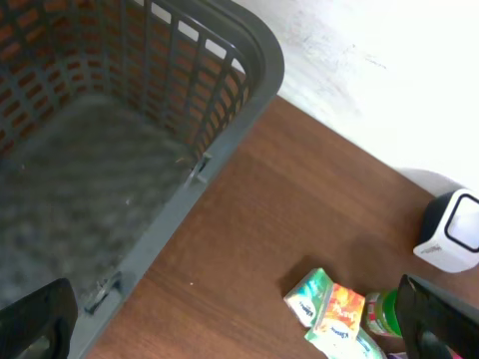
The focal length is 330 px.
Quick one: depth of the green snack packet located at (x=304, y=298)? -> That's 0.474 m.
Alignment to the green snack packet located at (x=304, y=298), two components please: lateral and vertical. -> 0.097 m to the right and 0.292 m down.
